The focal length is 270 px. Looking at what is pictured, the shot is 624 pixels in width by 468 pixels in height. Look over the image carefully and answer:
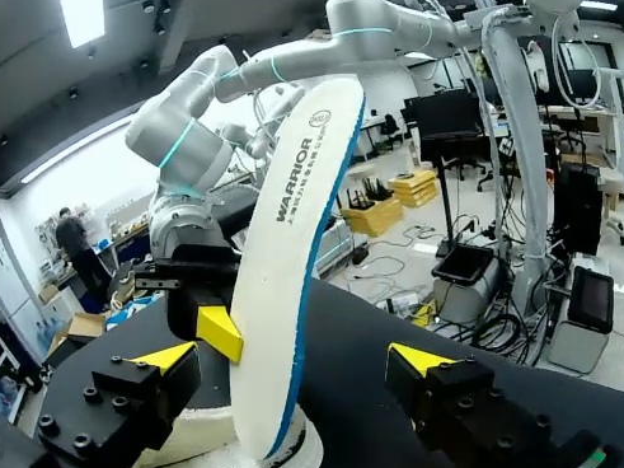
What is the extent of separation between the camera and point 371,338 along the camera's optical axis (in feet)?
0.925

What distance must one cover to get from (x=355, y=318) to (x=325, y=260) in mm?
1589

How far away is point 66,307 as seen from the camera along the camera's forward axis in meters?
2.171

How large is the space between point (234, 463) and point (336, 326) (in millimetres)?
204

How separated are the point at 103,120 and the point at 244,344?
16.155 ft

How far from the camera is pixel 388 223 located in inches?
92.62

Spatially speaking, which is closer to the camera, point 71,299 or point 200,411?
point 200,411

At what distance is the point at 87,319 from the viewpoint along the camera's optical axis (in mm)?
1070

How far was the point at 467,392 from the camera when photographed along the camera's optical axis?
62 millimetres

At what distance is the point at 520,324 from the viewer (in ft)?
2.513

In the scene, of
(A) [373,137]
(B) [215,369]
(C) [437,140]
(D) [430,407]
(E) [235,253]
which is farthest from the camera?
(A) [373,137]

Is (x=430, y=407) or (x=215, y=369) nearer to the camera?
(x=430, y=407)

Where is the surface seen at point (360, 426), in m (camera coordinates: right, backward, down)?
(0.045, -0.185, 0.164)

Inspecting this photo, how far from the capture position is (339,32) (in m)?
0.414

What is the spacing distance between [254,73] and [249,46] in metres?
4.779

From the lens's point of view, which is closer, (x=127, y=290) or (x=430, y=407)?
(x=430, y=407)

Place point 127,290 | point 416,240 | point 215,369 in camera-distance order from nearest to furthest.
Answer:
point 215,369 < point 127,290 < point 416,240

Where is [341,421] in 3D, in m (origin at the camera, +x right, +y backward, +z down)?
(0.029, -0.196, 0.166)

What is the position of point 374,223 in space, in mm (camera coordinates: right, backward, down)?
(532, -2258, -96)

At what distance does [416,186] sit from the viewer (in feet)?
8.402

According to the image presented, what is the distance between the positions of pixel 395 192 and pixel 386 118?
4338 mm

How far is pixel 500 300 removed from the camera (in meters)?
0.928

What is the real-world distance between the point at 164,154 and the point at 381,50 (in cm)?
44.1
